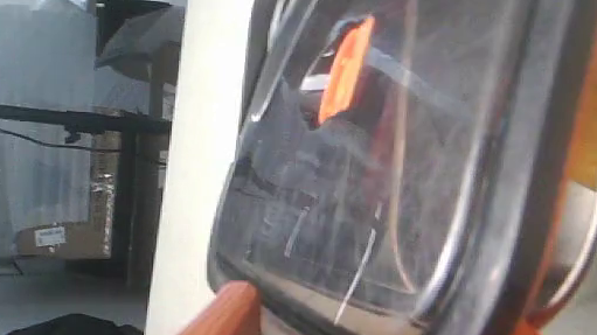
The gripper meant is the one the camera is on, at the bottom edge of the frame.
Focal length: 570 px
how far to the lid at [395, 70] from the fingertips 59 millimetres.
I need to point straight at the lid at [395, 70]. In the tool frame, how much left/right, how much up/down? 8 millimetres to the right, 47 millimetres up.
